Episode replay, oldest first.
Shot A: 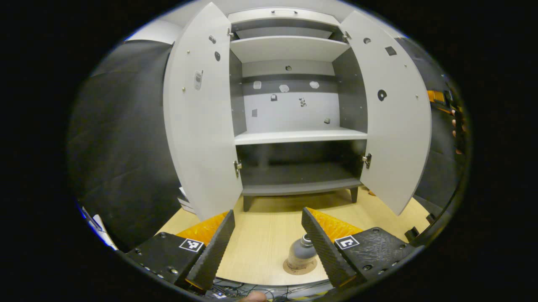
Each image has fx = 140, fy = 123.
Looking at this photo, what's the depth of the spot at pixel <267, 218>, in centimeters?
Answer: The spot at pixel <267, 218> sits about 44.7 centimetres away.
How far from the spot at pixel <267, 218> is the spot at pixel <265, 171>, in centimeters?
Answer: About 22.5 centimetres, straight-line.
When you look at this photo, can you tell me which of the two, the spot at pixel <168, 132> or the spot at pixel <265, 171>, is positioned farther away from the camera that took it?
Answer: The more distant is the spot at pixel <265, 171>.
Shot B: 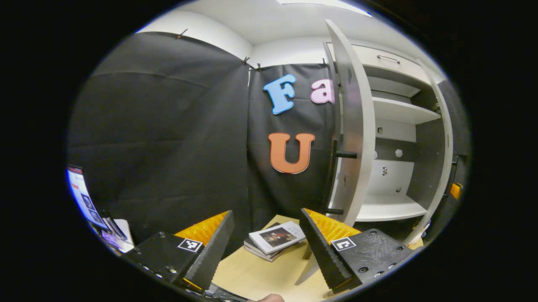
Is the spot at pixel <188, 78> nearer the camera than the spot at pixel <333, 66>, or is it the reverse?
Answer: The closer one is the spot at pixel <333, 66>.
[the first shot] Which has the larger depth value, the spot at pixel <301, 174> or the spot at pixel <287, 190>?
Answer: The more distant is the spot at pixel <301, 174>.
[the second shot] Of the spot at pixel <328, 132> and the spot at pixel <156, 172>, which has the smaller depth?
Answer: Going with the spot at pixel <156, 172>.
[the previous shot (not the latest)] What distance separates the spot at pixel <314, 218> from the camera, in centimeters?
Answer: It's 10.9 centimetres away.
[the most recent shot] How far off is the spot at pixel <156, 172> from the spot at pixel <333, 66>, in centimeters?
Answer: About 89.1 centimetres apart.
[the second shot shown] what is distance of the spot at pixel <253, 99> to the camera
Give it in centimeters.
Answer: Its depth is about 102.3 centimetres.
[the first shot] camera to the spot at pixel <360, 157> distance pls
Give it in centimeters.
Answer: Somewhere near 40.8 centimetres.
